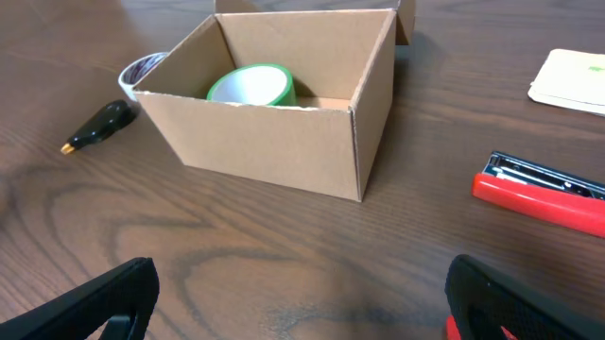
fingertips to the green tape roll along approach axis = 26.7 centimetres
fingertips to the red stapler along approach axis = 12.2 centimetres
fingertips to the box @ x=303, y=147 along approach axis = 13.6 centimetres
the green tape roll horizontal side vs hand = left
